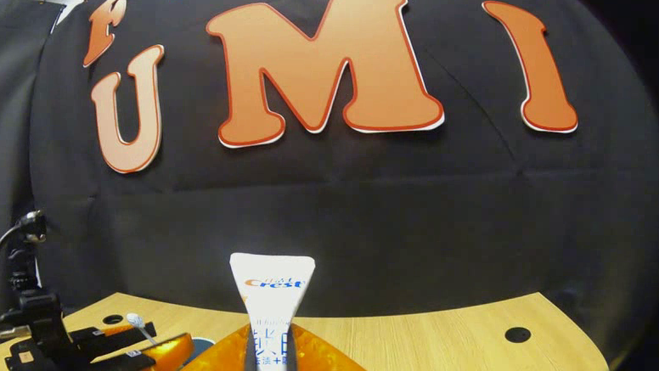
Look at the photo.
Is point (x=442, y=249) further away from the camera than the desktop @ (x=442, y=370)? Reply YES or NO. YES
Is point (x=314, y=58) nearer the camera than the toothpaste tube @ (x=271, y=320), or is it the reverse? toothpaste tube @ (x=271, y=320)
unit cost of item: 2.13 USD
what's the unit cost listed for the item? 2.13 USD
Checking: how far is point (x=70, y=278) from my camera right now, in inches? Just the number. 19.0
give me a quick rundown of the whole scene A light wood table sits in front of a black backdrop with large orange letters, including U, M and I. A white Crest tube is up close at the bottom centre with orange gripper fingers around it. On the left there's a black mechanical arm or gripper near a toothbrush-like item and an orange piece.
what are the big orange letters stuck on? the black backdrop
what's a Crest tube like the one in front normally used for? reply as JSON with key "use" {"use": "holding and dispensing toothpaste for brushing teeth"}
